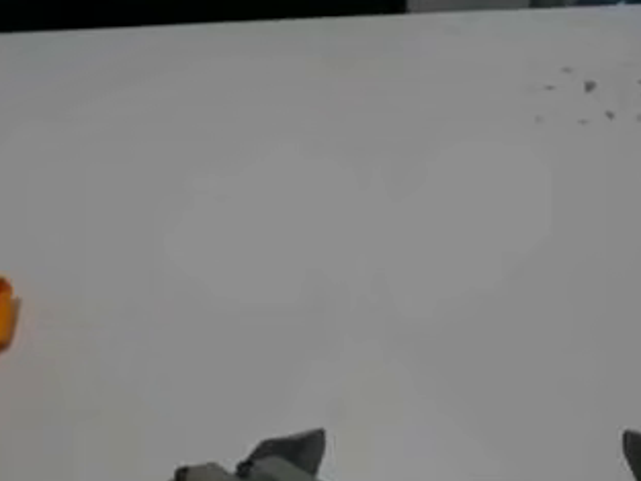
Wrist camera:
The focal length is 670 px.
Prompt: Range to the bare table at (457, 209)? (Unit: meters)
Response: roughly 0.386 m

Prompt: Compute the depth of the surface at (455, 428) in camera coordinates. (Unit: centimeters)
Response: roughly 27.4 cm

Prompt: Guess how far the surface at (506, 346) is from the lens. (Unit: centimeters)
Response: roughly 30.2 cm

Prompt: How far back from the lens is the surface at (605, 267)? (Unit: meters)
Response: roughly 0.327 m

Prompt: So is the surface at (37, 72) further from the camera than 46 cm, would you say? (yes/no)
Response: yes

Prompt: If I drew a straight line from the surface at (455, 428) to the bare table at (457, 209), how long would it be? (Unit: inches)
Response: roughly 5.9 in

